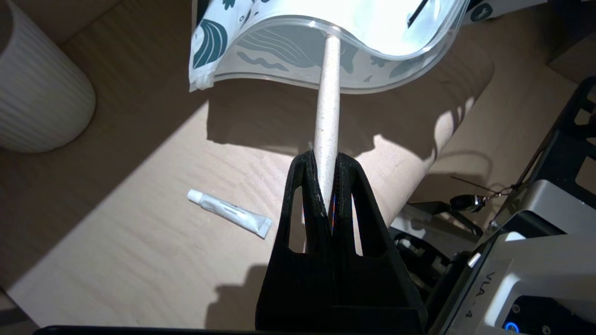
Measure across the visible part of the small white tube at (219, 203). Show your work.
Physical span ≈ 7.4 cm
Endpoints: (190, 189), (269, 229)
Span in pixels = sqrt((269 - 190)^2 + (229 - 189)^2) = 89 px
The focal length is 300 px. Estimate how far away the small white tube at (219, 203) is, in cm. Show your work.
Distance = focal length * physical span / span in pixels = 300 * 7.4 / 89 = 24.9 cm
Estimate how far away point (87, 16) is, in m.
0.297
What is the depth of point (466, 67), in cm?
32.3
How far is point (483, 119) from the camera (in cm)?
116.1
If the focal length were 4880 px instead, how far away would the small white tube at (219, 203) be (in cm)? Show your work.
Distance = focal length * physical span / span in pixels = 4880 * 7.4 / 89 = 405.8 cm
